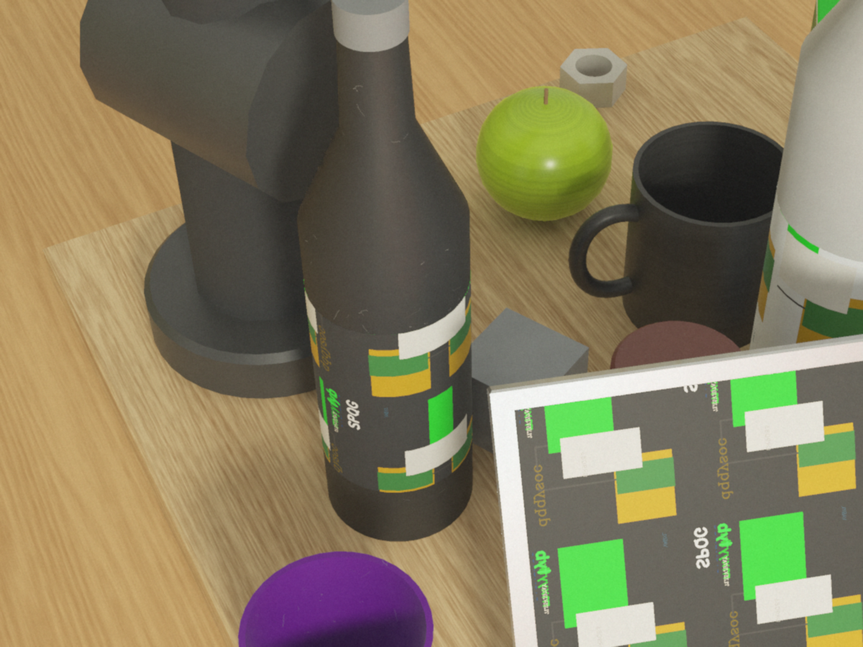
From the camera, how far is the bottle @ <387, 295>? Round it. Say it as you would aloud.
sixty-eight centimetres
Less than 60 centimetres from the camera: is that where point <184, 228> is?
no
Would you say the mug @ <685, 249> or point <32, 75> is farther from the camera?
point <32, 75>
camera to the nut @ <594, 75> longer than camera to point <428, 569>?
yes
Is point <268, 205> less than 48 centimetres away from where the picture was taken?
no
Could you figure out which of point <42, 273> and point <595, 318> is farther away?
point <42, 273>
